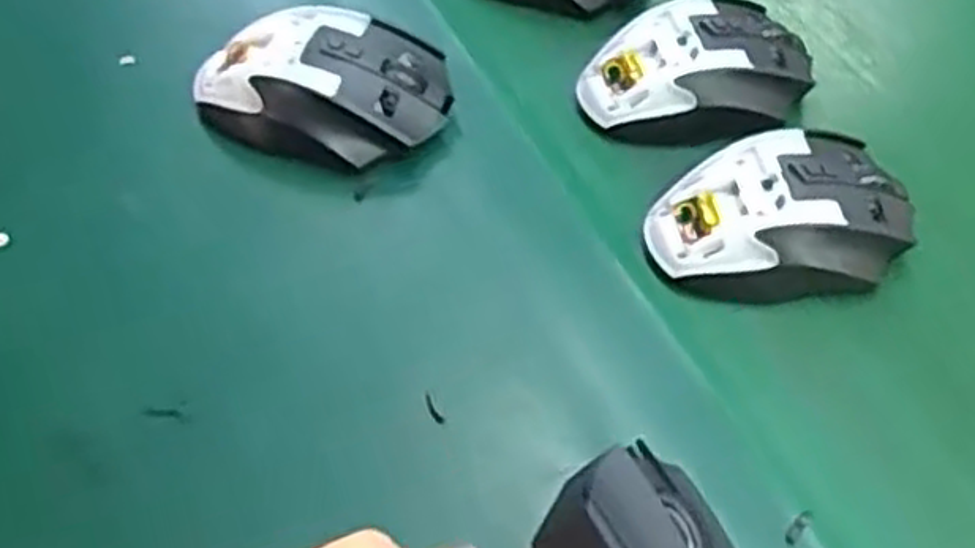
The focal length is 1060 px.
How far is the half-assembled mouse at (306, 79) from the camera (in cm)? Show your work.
Endpoints: (198, 67), (445, 128)
Real size ≈ 11.7 cm
Size in the image = √((445 - 198)² + (128 - 67)²) = 254 px
Distance from the camera = focal length · real size / size in the image = 1060 · 11.7 / 254 = 48.8 cm
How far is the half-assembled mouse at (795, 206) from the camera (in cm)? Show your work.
Endpoints: (642, 238), (915, 211)
Real size ≈ 11.8 cm
Size in the image = √((915 - 642)² + (238 - 211)²) = 274 px
Distance from the camera = focal length · real size / size in the image = 1060 · 11.8 / 274 = 45.6 cm
